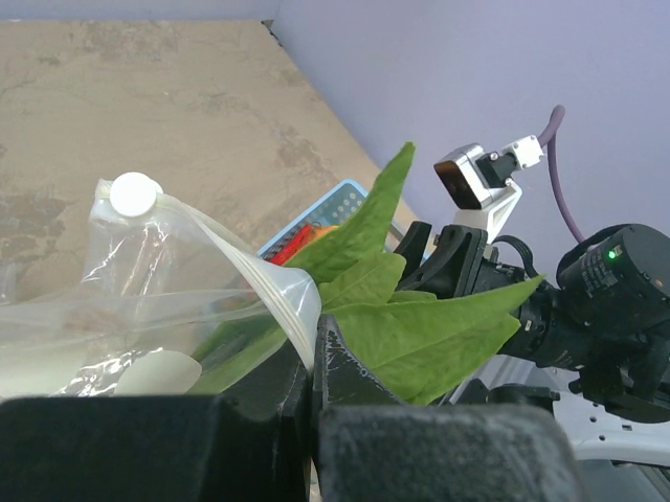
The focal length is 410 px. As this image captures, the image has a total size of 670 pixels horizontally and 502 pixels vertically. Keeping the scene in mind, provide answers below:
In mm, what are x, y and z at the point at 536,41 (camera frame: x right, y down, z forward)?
(275, -299, 564)

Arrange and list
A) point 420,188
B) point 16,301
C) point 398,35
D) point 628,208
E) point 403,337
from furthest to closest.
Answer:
point 420,188
point 398,35
point 628,208
point 16,301
point 403,337

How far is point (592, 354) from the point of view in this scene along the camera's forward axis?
286 millimetres

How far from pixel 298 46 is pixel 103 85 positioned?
16.18 inches

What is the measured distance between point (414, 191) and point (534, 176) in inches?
8.50

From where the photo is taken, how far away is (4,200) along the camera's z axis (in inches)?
15.92

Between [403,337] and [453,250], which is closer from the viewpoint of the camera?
[403,337]

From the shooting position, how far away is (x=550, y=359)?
0.29 meters

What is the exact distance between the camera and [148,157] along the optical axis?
514 mm

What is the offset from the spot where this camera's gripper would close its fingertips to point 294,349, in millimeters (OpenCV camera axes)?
(-4, 0, -42)

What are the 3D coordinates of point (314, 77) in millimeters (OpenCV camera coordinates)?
(-52, -356, 816)

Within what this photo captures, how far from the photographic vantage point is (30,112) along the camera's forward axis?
0.46 metres

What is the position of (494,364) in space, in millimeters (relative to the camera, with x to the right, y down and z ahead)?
(247, 176, 648)

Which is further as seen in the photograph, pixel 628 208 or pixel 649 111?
pixel 628 208

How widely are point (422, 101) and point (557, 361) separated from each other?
1.737 feet

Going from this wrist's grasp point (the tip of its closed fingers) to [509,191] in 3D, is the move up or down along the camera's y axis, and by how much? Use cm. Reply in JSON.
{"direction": "up", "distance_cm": 6.7}

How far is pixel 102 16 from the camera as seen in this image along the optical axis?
581 mm

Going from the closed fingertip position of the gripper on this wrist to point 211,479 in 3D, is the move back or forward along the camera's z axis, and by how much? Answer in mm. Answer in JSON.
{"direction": "back", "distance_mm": 115}

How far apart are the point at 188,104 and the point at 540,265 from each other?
2.021 feet

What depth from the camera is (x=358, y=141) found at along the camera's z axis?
808 millimetres

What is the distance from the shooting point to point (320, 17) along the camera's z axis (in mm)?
758

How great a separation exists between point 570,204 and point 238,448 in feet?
2.25

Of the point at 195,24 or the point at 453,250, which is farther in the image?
the point at 195,24

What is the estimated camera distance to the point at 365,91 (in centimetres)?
75.7

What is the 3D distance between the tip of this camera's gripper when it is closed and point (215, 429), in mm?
114

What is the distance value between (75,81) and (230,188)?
0.23 meters

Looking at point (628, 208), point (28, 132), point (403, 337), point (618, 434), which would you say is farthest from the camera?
point (628, 208)
